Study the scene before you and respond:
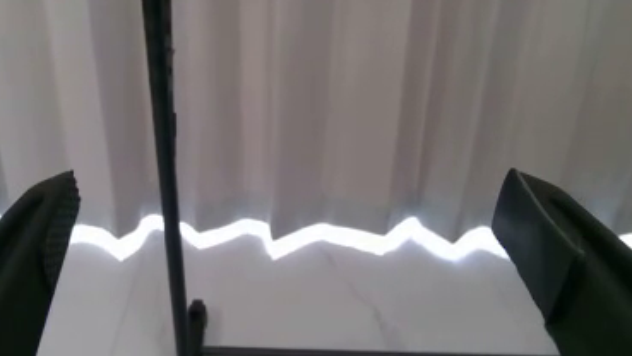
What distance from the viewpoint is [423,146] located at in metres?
1.344

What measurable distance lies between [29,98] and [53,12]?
0.214m

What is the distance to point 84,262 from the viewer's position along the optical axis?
1187mm

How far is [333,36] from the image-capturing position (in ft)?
3.934

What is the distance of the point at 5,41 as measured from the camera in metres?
1.152

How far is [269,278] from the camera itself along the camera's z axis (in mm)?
1205

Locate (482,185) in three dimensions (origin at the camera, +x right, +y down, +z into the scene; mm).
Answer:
(385, 20, 1374)

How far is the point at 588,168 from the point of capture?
143.8cm

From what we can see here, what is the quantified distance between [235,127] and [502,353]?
73.5 centimetres

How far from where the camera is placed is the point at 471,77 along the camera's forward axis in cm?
128.4

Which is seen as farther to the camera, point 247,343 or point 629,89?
point 629,89

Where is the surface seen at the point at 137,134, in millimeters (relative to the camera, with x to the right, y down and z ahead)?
(-415, -102, 1265)

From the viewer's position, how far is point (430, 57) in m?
1.240

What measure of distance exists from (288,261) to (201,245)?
0.208 metres

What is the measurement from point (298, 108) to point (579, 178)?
0.721 meters

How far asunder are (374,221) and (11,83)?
2.968 ft

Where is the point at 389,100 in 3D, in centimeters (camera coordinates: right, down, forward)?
(15.5, -16.9, 125.4)

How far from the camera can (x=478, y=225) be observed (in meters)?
1.389

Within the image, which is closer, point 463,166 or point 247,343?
point 247,343

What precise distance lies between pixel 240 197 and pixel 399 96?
1.468 feet
